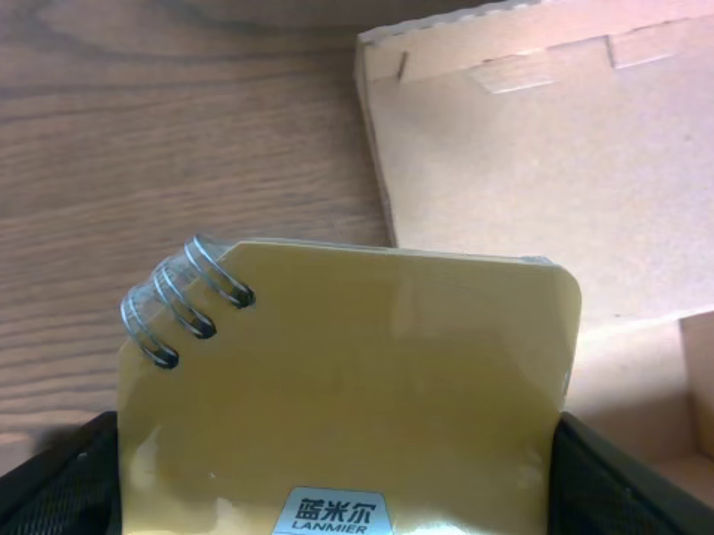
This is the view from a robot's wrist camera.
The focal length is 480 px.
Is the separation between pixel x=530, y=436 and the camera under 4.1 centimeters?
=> No
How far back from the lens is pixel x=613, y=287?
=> 22.1 centimeters
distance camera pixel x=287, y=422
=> 8.3 centimeters
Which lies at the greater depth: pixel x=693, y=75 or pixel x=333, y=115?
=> Pixel x=333, y=115
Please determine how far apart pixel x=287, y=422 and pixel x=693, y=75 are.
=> 23.8 centimeters
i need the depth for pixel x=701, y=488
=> 31.3 centimeters
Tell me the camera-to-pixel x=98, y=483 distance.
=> 7.8 centimeters
